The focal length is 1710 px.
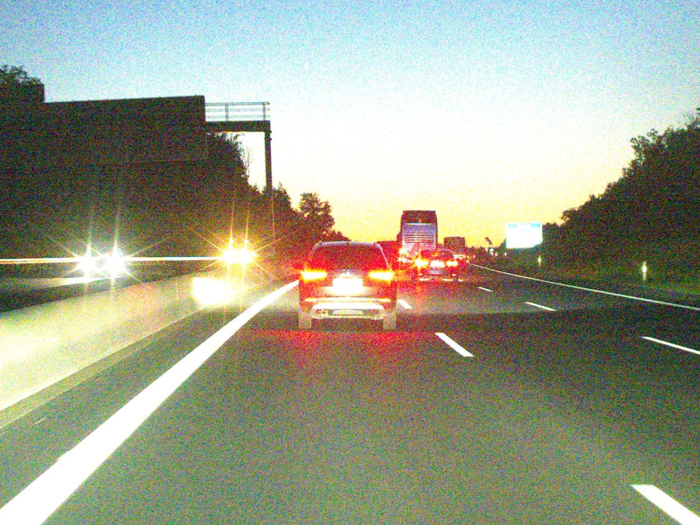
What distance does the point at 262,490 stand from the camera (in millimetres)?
10894

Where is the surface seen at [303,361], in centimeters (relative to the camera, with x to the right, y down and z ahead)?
(-62, 132, 2289)

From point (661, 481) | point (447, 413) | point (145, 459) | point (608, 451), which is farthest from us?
point (447, 413)

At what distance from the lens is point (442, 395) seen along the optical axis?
698 inches

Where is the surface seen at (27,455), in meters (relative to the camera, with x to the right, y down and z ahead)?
(-2.32, 1.38, 12.25)

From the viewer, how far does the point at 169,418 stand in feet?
48.7

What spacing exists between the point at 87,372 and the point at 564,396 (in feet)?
17.7

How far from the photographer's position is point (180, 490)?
34.6ft

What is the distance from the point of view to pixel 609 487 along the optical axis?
435 inches

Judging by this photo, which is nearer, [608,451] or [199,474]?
[199,474]

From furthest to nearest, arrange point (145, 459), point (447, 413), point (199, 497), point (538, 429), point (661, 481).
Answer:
1. point (447, 413)
2. point (538, 429)
3. point (145, 459)
4. point (661, 481)
5. point (199, 497)

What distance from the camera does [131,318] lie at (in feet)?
81.6

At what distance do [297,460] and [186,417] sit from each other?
3.07 metres

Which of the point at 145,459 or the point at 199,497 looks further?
the point at 145,459

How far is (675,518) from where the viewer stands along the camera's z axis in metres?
9.82

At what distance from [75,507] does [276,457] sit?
2.70 m

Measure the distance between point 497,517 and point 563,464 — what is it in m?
2.48

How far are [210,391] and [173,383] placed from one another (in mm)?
718

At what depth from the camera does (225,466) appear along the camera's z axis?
11.8 meters

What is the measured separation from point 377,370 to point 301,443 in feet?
26.4

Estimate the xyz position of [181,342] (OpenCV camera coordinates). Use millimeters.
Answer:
(-2613, 1226, 26437)

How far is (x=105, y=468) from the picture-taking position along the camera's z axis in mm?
11643

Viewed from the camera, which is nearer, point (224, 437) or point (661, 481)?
point (661, 481)
